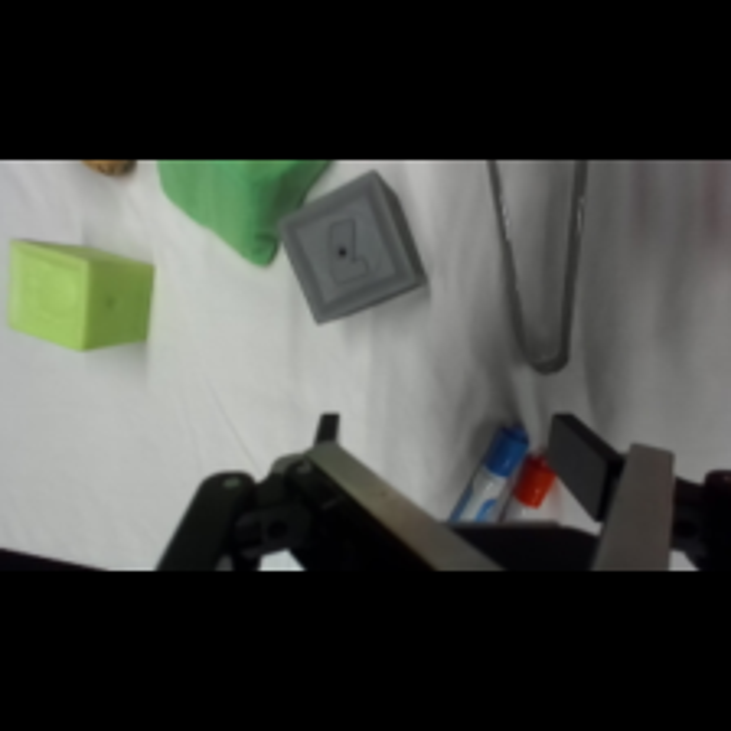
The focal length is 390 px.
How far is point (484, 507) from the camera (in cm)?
23.2
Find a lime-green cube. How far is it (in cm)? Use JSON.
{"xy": [76, 298], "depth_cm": 23.2}
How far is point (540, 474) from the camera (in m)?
0.230
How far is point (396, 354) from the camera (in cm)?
24.7
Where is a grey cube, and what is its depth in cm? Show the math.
Position in the image: (350, 249)
Edge pixels: (329, 193), (374, 305)
Span in the image = sqrt((374 - 329)^2 + (305 - 193)^2) = 121 px
Real span ≈ 5.6 cm
Depth = focal length * real span / span in the image = 390 * 5.6 / 121 = 18.0 cm
